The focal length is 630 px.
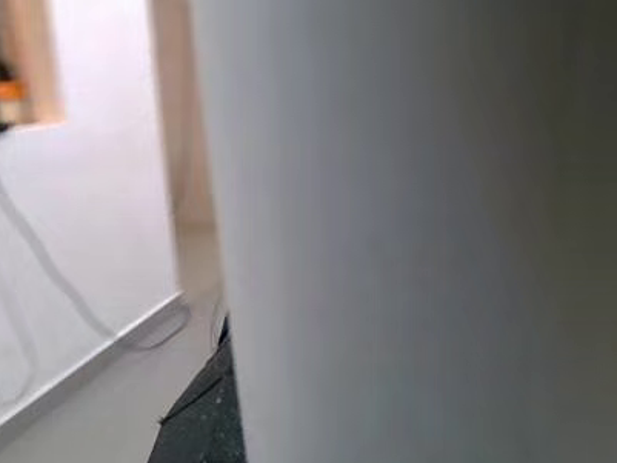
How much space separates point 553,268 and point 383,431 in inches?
0.83

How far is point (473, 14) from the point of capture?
4.0cm

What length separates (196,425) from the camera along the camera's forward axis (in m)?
0.08

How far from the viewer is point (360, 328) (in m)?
0.05

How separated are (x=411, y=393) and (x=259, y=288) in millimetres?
16

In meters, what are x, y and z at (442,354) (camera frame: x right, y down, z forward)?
(0.011, 0.010, 0.050)

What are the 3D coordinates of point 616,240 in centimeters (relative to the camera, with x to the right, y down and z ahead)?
(2.2, 0.1, 4.3)

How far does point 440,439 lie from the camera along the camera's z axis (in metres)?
0.05

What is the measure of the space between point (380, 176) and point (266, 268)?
1.5cm

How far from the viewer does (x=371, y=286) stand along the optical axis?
0.05 metres

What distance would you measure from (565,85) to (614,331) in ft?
0.06

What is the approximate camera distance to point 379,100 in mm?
44

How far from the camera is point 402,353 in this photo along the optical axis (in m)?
0.05

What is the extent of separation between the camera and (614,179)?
0.04 metres

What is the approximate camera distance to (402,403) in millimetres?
53

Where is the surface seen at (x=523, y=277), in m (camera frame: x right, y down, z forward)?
(0.016, 0.003, 0.045)
